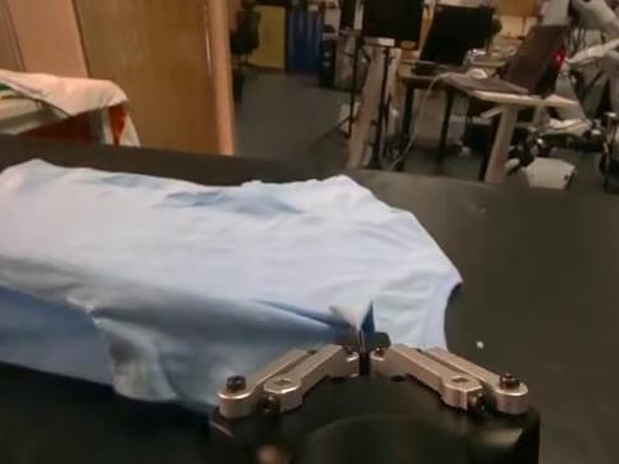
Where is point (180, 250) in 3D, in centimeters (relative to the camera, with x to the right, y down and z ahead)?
(-12.4, 1.8, 41.2)

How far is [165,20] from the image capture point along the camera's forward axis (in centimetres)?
180.7

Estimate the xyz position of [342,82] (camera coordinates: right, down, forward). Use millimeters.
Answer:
(464, -2069, 5764)

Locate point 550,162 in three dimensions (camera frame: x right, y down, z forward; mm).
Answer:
(1553, -451, 2566)

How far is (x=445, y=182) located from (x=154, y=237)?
1.374 feet

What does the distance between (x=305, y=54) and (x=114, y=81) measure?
4.633 metres

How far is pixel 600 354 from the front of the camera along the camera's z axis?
30.6 cm

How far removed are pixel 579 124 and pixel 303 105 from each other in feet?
11.415

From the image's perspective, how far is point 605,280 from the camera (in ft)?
1.315

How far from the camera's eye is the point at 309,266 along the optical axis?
0.394 meters

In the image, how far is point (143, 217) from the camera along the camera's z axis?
0.472 metres

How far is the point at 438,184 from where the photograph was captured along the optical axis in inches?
23.98

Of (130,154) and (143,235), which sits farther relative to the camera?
(130,154)

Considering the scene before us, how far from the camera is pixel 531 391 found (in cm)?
27.5

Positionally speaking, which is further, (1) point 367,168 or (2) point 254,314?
(1) point 367,168

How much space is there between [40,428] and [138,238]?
0.679ft

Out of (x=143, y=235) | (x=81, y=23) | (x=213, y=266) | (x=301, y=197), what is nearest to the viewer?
(x=213, y=266)

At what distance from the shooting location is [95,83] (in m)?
1.220

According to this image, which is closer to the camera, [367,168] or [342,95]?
[367,168]

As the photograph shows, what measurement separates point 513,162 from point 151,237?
1.792 meters

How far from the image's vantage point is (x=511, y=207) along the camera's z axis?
0.551 m

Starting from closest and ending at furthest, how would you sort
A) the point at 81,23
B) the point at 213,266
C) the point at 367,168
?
the point at 213,266 < the point at 81,23 < the point at 367,168

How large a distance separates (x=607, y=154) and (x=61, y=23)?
211.5 cm
